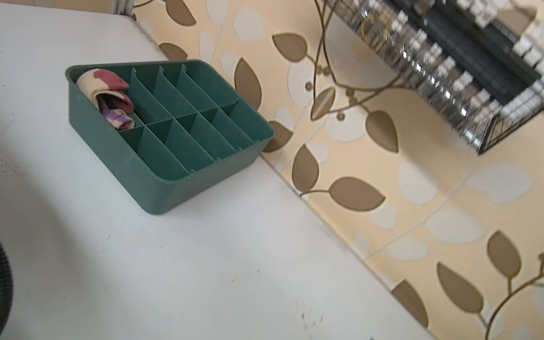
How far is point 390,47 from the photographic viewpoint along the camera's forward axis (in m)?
0.395

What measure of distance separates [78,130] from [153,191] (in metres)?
0.173

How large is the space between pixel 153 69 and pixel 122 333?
0.422m

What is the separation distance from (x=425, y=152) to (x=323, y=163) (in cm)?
19.5

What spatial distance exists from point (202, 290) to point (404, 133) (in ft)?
1.404

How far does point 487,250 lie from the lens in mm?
536

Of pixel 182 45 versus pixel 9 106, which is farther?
pixel 182 45

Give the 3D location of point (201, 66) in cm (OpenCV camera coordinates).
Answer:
(-14.9, -20.5, 65.4)

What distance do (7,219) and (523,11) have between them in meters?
0.708

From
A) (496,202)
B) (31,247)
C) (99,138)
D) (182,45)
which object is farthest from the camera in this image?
(182,45)

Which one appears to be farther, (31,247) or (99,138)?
(99,138)

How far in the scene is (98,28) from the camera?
699 mm

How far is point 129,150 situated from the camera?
401mm

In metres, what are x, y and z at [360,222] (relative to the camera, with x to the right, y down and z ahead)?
(0.188, 0.107, 0.646)

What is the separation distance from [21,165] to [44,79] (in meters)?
0.191

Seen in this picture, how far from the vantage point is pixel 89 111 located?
422mm

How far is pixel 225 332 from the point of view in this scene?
38.4 cm

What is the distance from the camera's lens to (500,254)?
52.7 cm

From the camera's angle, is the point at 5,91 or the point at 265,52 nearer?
the point at 5,91

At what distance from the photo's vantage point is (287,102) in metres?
0.666

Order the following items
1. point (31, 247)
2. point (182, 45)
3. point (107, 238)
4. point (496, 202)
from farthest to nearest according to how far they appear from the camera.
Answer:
point (182, 45) → point (496, 202) → point (107, 238) → point (31, 247)

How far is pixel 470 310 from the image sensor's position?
1.878 feet

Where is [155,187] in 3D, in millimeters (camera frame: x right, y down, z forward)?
(-156, 23, 401)
